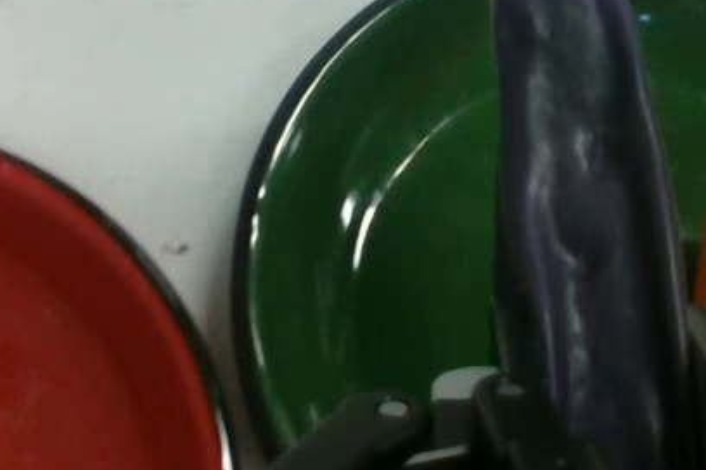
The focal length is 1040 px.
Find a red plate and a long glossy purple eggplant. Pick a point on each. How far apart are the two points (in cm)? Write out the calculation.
Red plate: pixel (54, 443), depth ≈ 28.2 cm
Long glossy purple eggplant: pixel (589, 258), depth ≈ 16.2 cm
Offset across the image ≈ 13.8 cm
Depth offset = 28.2 − 16.2 = 12.0 cm
Total distance = √(offset across the image² + depth offset²) = √(13.8² + 12.0²) = 18.3 cm
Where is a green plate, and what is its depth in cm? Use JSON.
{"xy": [362, 279], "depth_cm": 30.0}
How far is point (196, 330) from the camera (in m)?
0.268
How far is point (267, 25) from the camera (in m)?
0.343
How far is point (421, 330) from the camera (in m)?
0.296
